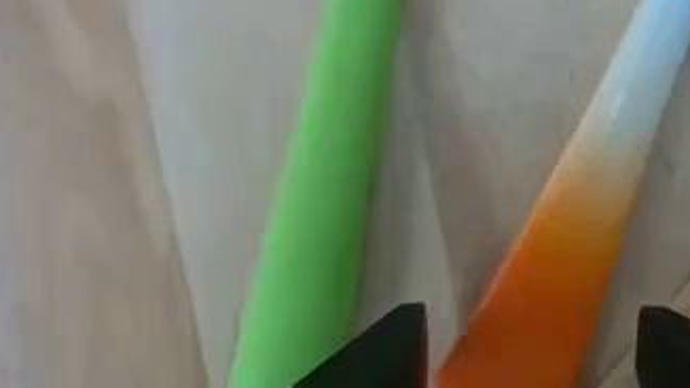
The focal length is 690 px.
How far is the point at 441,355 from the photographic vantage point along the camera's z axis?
10.9cm

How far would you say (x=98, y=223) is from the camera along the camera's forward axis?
0.382 ft

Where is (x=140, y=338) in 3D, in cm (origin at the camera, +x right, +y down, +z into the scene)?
(-3.2, 2.3, 11.7)

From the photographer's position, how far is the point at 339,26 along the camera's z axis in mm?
104

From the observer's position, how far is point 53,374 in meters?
0.119

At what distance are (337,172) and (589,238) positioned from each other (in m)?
0.039

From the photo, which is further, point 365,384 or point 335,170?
point 335,170

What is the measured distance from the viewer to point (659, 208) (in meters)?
0.101

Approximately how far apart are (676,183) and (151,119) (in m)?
0.083

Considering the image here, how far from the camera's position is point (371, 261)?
110mm

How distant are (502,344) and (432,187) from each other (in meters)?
0.027

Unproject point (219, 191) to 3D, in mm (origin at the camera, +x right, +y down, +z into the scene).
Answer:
(-19, 0, 113)

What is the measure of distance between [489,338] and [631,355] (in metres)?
0.023

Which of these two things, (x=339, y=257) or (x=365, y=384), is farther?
(x=339, y=257)

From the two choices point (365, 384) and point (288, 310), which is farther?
point (288, 310)

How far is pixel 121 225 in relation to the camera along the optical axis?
116mm

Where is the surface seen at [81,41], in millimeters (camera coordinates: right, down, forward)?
(-40, -23, 115)

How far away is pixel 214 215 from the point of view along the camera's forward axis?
0.113 m

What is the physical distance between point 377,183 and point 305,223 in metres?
0.013

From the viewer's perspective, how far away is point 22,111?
0.117 metres
